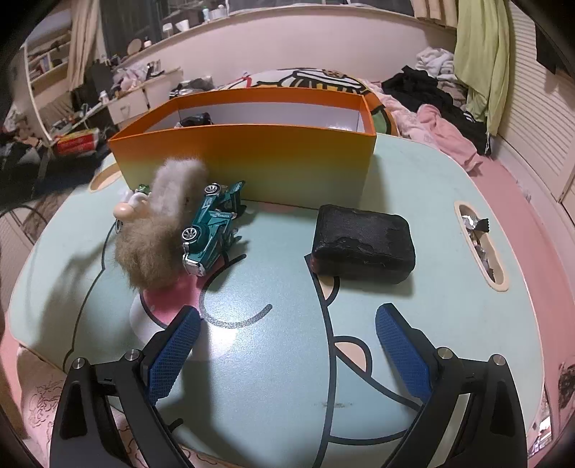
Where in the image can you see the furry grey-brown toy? (157, 234)
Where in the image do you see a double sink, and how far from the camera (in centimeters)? Not in the image.
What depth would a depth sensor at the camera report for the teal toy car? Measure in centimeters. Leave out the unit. 12.6
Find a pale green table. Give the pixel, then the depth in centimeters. (272, 360), 10.3 cm
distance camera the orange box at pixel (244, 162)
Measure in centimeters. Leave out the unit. 14.5
